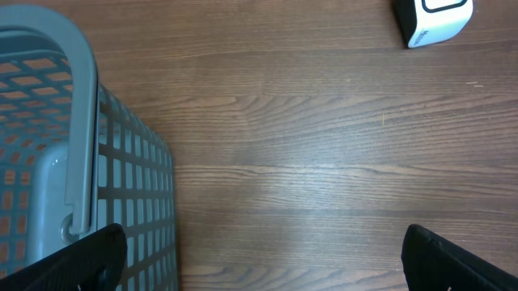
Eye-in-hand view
Euclidean distance to the grey basket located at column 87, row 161 from fingertips: 133 mm.
